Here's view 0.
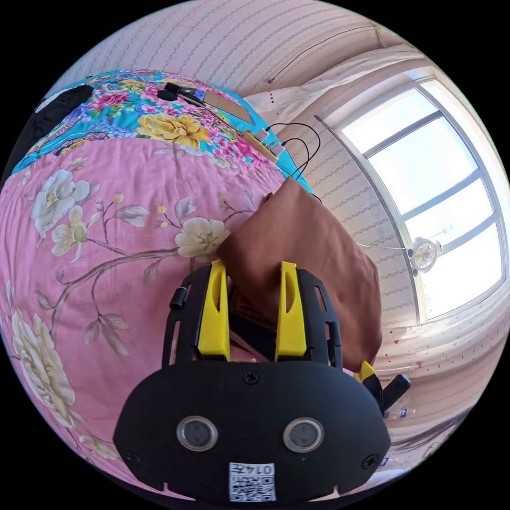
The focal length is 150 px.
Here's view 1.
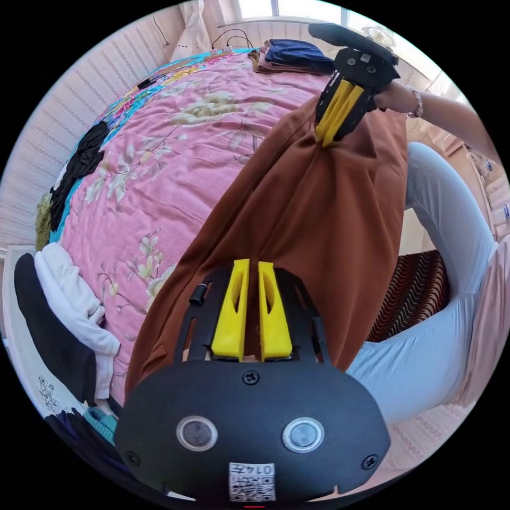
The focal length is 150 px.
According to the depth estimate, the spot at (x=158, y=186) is 23.0 centimeters from the camera.
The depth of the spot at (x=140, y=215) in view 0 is 18.9 centimeters.
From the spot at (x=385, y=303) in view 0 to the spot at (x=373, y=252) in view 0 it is 46.8 centimeters.
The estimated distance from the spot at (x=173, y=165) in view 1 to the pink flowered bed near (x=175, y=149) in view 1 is 5.5 centimeters.
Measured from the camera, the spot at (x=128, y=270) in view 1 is 20.5 centimeters away.
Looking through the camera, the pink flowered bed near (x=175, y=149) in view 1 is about 24.2 centimeters away.
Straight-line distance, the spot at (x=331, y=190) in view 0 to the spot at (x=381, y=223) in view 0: 53.2 centimeters.
